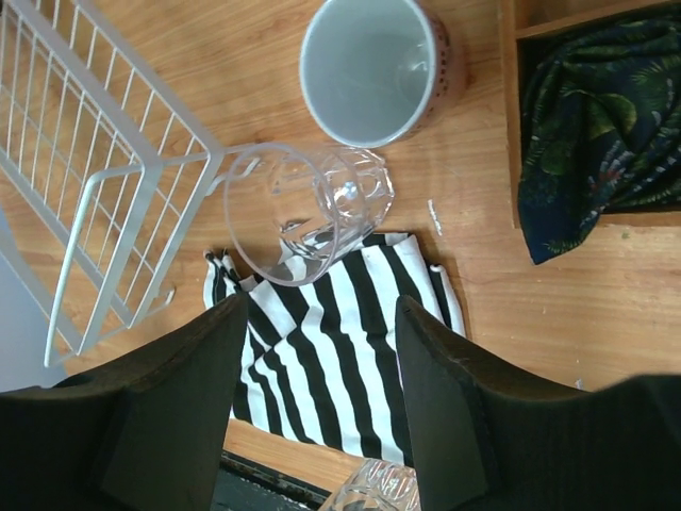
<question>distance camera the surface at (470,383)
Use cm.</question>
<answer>7.3 cm</answer>
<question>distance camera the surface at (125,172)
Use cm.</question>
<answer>24.5 cm</answer>
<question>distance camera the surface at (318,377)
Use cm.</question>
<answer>37.2 cm</answer>
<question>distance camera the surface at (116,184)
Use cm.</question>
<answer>47.0 cm</answer>
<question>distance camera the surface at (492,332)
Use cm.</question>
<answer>28.4 cm</answer>
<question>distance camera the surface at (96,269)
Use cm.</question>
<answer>46.5 cm</answer>
